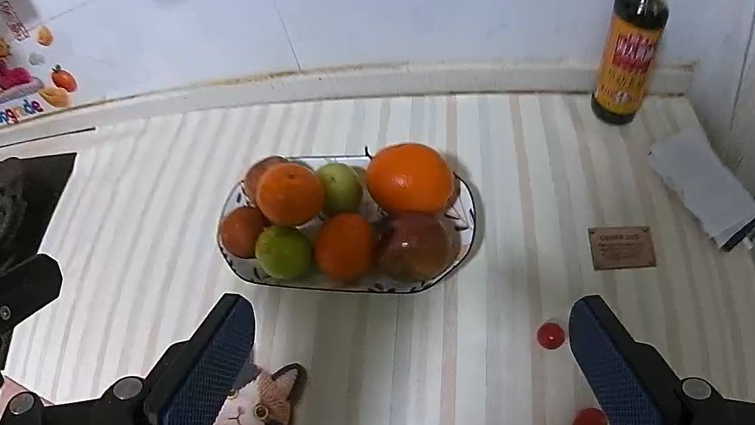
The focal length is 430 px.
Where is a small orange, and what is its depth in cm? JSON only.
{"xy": [288, 191], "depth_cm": 36.9}
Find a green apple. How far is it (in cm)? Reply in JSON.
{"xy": [284, 253], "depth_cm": 37.3}
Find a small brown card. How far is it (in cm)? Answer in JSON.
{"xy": [617, 247], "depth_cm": 40.6}
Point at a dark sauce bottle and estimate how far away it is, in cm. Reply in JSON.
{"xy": [640, 14], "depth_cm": 37.1}
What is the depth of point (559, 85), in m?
0.53
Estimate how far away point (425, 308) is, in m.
0.39
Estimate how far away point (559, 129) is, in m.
0.50
